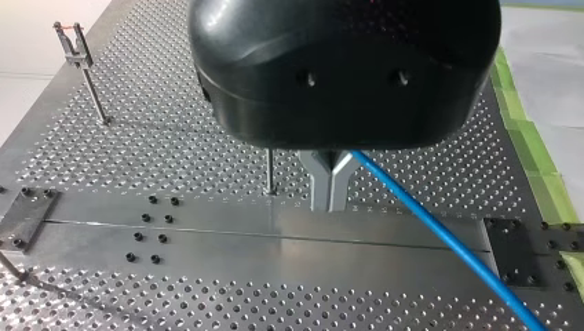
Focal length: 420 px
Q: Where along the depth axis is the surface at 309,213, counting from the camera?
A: ~22.3 inches
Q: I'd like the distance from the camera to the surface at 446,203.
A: ~23.0 inches
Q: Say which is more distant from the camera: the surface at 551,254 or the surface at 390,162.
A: the surface at 390,162
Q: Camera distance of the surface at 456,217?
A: ~22.4 inches
